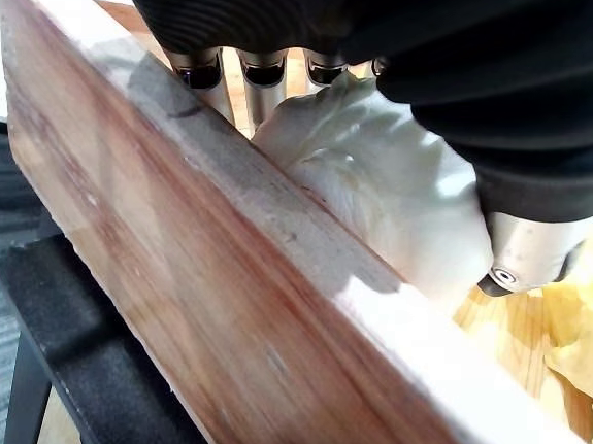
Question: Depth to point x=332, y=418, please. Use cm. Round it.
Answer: 6 cm.

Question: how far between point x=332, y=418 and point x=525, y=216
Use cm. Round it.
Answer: 6 cm.

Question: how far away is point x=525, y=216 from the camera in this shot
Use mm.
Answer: 66 mm.

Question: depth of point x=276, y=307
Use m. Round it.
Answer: 0.06 m.

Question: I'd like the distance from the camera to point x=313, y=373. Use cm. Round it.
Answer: 6 cm.

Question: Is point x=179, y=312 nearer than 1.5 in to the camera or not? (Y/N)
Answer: N.

